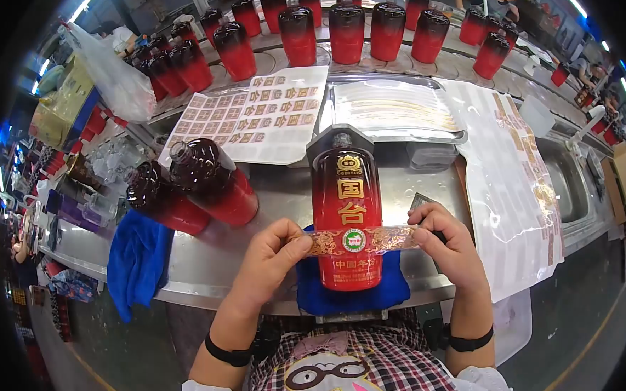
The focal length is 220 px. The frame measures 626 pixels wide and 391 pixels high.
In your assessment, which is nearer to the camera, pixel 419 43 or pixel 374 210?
pixel 374 210

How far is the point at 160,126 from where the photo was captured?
50.5cm

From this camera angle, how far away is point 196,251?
38.7cm

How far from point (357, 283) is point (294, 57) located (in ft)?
1.726

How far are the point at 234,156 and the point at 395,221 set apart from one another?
288 mm

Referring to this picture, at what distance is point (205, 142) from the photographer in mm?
254

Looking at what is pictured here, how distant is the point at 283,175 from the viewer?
1.299ft

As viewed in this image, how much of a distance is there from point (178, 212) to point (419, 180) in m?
0.425

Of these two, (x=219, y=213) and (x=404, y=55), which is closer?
(x=219, y=213)

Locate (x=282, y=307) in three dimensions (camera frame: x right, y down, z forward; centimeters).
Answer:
(-5.4, 19.4, 34.2)

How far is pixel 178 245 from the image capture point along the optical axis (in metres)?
0.378

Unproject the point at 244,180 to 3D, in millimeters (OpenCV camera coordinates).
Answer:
(-106, -24, 323)

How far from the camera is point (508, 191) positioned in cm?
32.9

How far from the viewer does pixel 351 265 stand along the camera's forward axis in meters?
0.221

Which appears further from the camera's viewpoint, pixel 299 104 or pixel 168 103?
pixel 168 103

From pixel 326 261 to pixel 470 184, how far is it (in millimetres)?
311

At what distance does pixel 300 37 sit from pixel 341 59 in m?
0.121

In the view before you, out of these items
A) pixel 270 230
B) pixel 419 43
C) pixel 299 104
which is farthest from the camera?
pixel 419 43

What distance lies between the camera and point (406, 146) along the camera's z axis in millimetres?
390

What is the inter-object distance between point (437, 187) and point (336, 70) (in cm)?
36.1

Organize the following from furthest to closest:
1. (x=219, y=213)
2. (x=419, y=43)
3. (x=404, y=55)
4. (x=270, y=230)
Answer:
1. (x=404, y=55)
2. (x=419, y=43)
3. (x=219, y=213)
4. (x=270, y=230)

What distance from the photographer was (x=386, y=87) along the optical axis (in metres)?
0.403

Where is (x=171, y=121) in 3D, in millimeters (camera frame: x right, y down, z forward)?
(-402, -217, 497)
